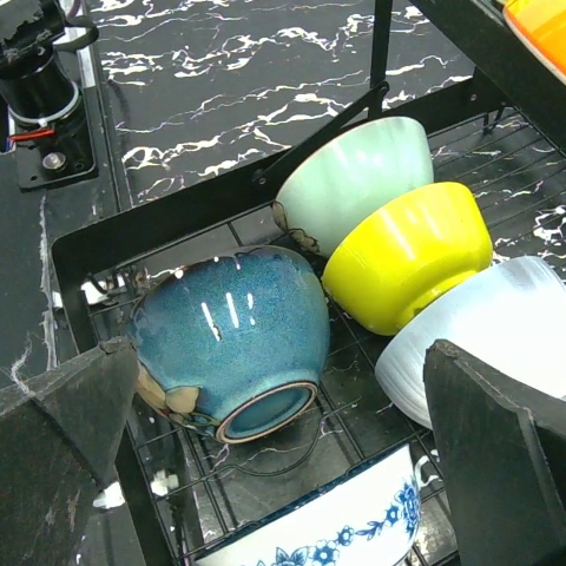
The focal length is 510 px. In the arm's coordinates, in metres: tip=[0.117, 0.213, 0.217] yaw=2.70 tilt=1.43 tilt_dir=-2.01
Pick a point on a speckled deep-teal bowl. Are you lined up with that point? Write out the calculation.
Speckled deep-teal bowl: at (228, 327)
Where the gripper would land if lowered straight down: (304, 485)
Gap right in the image ~ -0.032 m
Gap up in the image ~ 0.050 m
Image right, in the arm's axes = (cos(yaw), sin(yaw)) = (cos(2.70), sin(2.70)) = (-0.904, 0.427)
Image up, in the arm's axes = (-sin(yaw), cos(yaw)) = (-0.427, -0.904)
Move = gap right * image right + gap up * image up = -0.032 * (-0.904, 0.427) + 0.050 * (-0.427, -0.904) = (0.008, -0.059) m
Goal = tip + move = (0.117, 0.213) + (0.008, -0.059) = (0.125, 0.154) m
Length of the move = sqrt(0.008**2 + (-0.059)**2) = 0.060 m
Lined up (within 0.02 m)? 0.060 >= 0.02, so no
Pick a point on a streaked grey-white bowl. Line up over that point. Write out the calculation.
Streaked grey-white bowl: at (506, 313)
Where the gripper would land if lowered straight down: (304, 485)
Gap right in the image ~ 0.103 m
Gap up in the image ~ 0.054 m
Image right, in the arm's axes = (cos(yaw), sin(yaw)) = (cos(2.70), sin(2.70)) = (-0.904, 0.427)
Image up, in the arm's axes = (-sin(yaw), cos(yaw)) = (-0.427, -0.904)
Move = gap right * image right + gap up * image up = 0.103 * (-0.904, 0.427) + 0.054 * (-0.427, -0.904) = (-0.116, -0.005) m
Goal = tip + move = (0.117, 0.213) + (-0.116, -0.005) = (0.001, 0.208) m
Length of the move = sqrt((-0.116)**2 + (-0.005)**2) = 0.116 m
Lined up already (within 0.02 m)? 0.116 >= 0.02, so no
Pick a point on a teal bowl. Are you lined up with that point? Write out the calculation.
Teal bowl: at (370, 165)
Where the gripper would land if lowered straight down: (304, 485)
Gap right in the image ~ 0.047 m
Gap up in the image ~ 0.160 m
Image right, in the arm's axes = (cos(yaw), sin(yaw)) = (cos(2.70), sin(2.70)) = (-0.904, 0.427)
Image up, in the arm's axes = (-sin(yaw), cos(yaw)) = (-0.427, -0.904)
Move = gap right * image right + gap up * image up = 0.047 * (-0.904, 0.427) + 0.160 * (-0.427, -0.904) = (-0.111, -0.125) m
Goal = tip + move = (0.117, 0.213) + (-0.111, -0.125) = (0.006, 0.088) m
Length of the move = sqrt((-0.111)**2 + (-0.125)**2) = 0.167 m
Lined up (within 0.02 m)? 0.167 >= 0.02, so no
